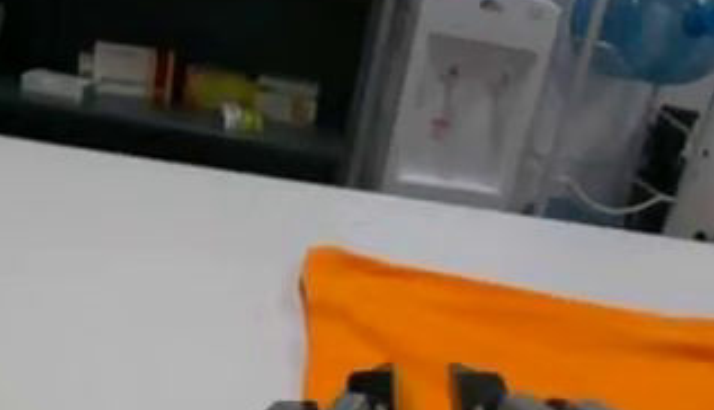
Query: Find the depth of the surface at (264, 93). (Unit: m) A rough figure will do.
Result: I'd estimate 1.7 m.
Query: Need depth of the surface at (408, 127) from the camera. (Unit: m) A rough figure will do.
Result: That's 1.6 m.
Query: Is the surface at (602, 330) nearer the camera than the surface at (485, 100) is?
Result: Yes.
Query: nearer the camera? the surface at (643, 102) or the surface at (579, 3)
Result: The surface at (579, 3), by the look of it.
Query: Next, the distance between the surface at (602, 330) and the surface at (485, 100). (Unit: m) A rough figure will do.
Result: roughly 1.2 m
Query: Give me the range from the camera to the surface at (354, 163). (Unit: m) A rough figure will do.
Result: About 1.8 m.
